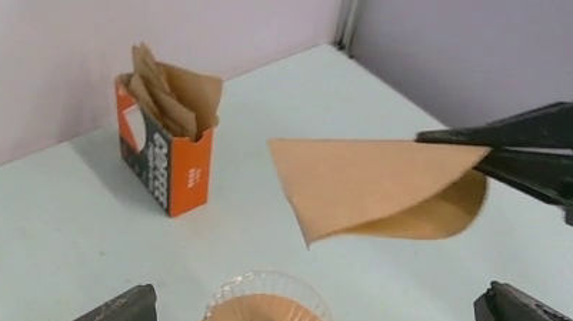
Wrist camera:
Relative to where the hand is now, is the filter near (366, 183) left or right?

right

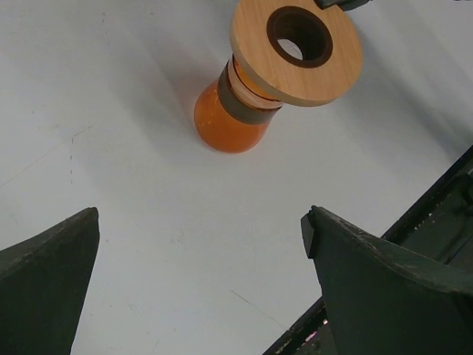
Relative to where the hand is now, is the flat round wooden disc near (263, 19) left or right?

right

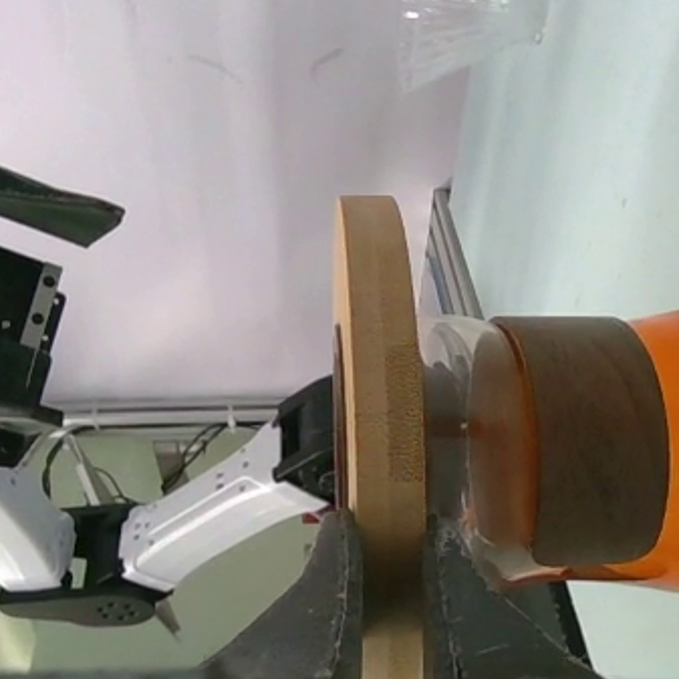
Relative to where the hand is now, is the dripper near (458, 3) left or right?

right

